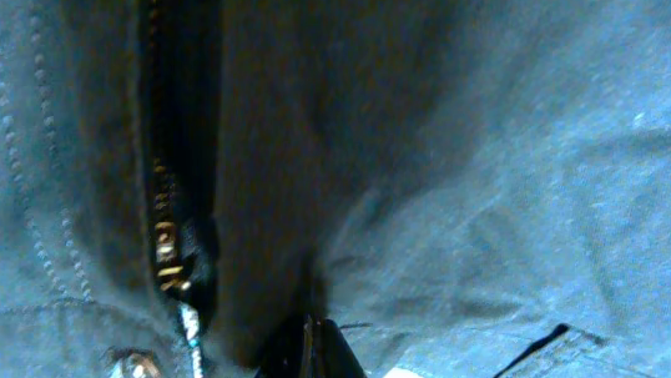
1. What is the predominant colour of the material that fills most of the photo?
Blue
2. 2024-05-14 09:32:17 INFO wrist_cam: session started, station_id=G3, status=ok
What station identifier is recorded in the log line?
G3
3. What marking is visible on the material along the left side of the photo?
Parallel lines of stitching
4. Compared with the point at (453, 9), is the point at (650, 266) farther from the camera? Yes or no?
Yes.
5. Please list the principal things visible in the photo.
Blue fabric, a zip, a metal button or stud, and a dark pointed object
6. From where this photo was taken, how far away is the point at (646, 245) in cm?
10.9
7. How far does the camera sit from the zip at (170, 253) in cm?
9.2
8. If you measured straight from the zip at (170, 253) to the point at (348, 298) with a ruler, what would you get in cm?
4.7
